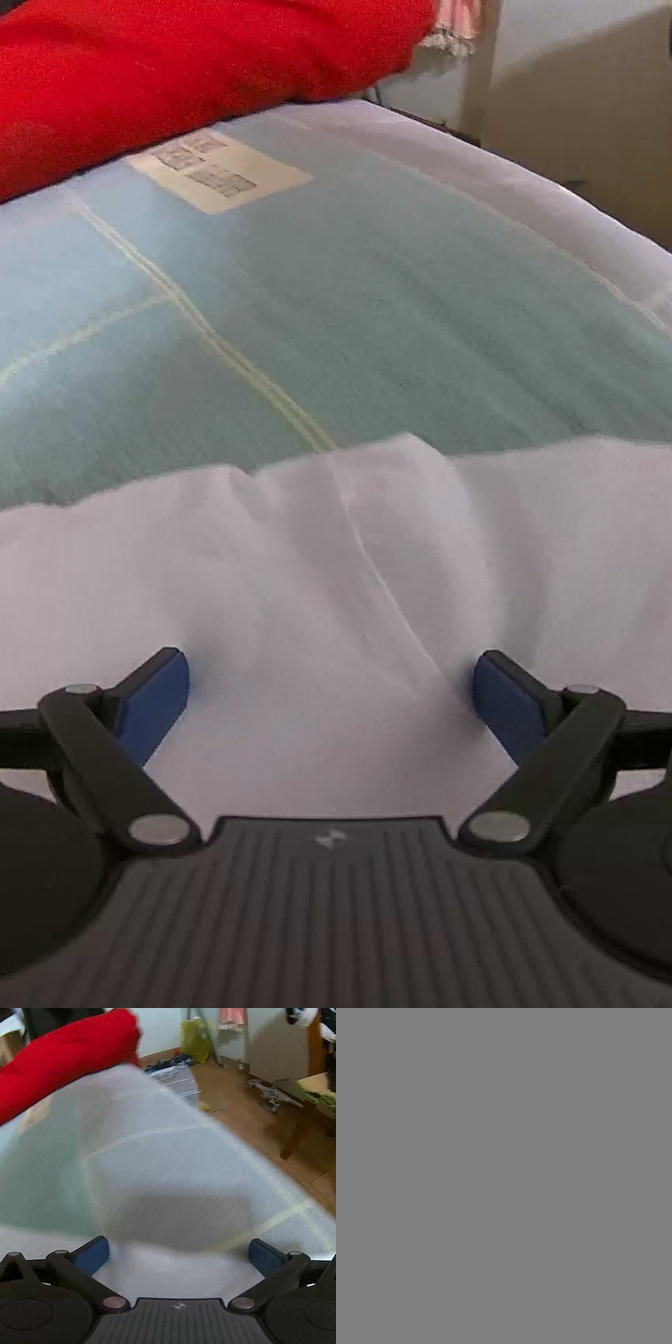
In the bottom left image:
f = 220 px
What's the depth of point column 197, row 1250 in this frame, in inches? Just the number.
5.4
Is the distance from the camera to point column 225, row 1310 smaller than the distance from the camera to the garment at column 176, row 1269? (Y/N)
Y
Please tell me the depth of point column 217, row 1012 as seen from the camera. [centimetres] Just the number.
141.6
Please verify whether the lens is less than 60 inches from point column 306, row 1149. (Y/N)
Y
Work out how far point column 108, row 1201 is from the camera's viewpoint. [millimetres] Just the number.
179
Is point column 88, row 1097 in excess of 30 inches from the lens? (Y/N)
N
